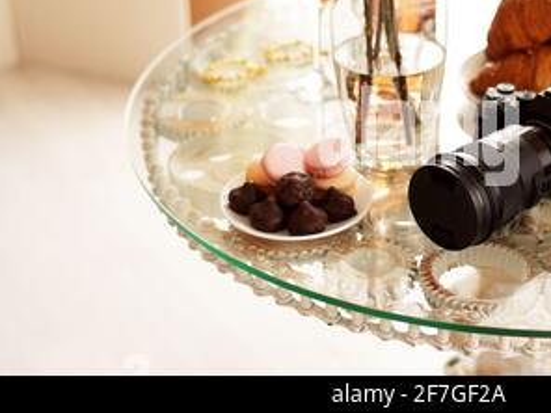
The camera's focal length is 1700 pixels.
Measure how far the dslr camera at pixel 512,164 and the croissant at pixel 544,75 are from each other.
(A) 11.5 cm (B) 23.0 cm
(B)

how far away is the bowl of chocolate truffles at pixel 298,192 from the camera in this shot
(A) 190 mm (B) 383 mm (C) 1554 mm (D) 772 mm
(C)

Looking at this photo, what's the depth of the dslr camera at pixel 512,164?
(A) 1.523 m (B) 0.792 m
(A)

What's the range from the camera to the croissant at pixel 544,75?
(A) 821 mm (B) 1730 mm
(B)

